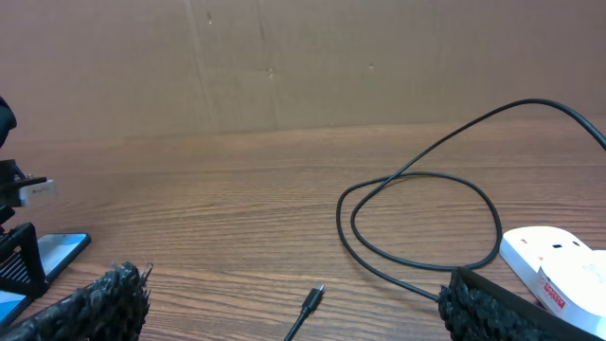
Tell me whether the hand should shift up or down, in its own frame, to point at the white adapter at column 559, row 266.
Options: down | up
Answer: down
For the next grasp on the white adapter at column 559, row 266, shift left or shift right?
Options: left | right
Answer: right
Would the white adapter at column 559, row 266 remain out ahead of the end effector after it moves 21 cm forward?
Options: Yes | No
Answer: No
